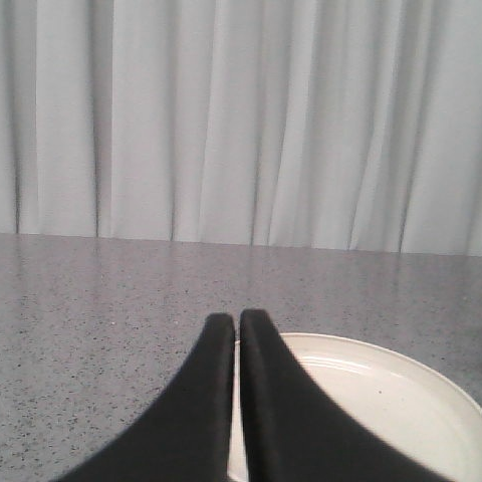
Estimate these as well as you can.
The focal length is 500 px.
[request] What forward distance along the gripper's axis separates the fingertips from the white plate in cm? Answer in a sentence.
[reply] For the fingertips to be even with the white plate, the arm must advance 18.6 centimeters.
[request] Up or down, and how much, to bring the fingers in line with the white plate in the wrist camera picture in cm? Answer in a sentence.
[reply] For the arm to point straight at the white plate, its up/down shift in the gripper's own frame is 18.4 centimeters down.
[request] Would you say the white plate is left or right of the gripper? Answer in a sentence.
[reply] The lateral correction needed for the white plate is to the right.
